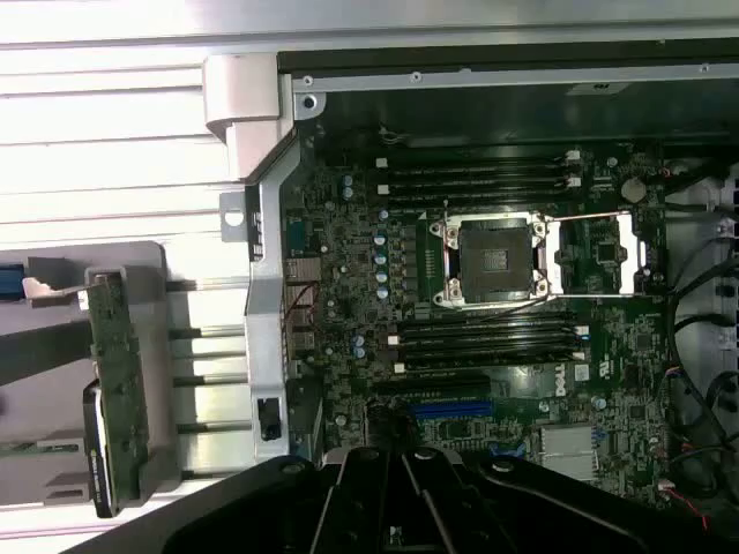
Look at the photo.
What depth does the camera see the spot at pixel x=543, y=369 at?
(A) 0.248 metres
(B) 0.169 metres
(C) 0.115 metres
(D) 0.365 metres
(D) 0.365 metres
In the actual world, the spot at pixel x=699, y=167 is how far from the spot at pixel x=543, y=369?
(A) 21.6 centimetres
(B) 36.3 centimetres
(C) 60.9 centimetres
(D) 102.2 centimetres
(A) 21.6 centimetres
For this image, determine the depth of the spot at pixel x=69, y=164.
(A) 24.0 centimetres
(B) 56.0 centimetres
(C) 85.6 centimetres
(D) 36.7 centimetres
(D) 36.7 centimetres
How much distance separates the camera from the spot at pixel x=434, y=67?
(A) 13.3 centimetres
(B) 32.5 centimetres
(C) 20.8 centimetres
(C) 20.8 centimetres
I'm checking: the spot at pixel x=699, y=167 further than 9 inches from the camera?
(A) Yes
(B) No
(A) Yes
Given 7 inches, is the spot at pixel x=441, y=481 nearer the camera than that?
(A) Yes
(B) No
(A) Yes
